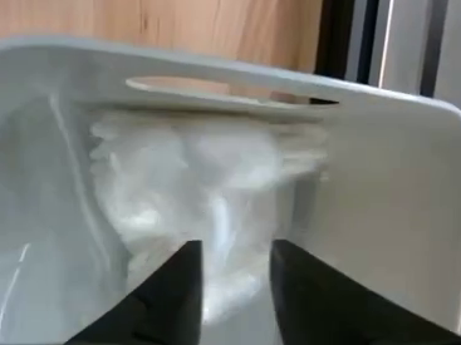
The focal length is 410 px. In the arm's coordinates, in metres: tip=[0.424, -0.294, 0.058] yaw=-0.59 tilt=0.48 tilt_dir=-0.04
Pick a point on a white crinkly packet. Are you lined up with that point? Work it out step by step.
White crinkly packet: at (182, 185)
Where the gripper would land: (208, 243)
Gap right in the picture ≈ -0.009 m
Gap up in the picture ≈ 0.018 m
Picture right, in the arm's axes = (cos(yaw), sin(yaw)) = (cos(-0.59), sin(-0.59)) = (0.831, -0.556)
Picture up, in the arm's axes = (-sin(yaw), cos(yaw)) = (0.556, 0.831)
Move = gap right × picture right + gap up × picture up = -0.009 × (0.831, -0.556) + 0.018 × (0.556, 0.831) = (0.003, 0.020) m
Target = tip + move = (0.424, -0.294) + (0.003, 0.020) = (0.427, -0.274) m
Length of the move = √(0.003² + 0.020²) = 0.02022 m
Lined up (within 0.02 m)? 0.02022 ≥ 0.02, so no
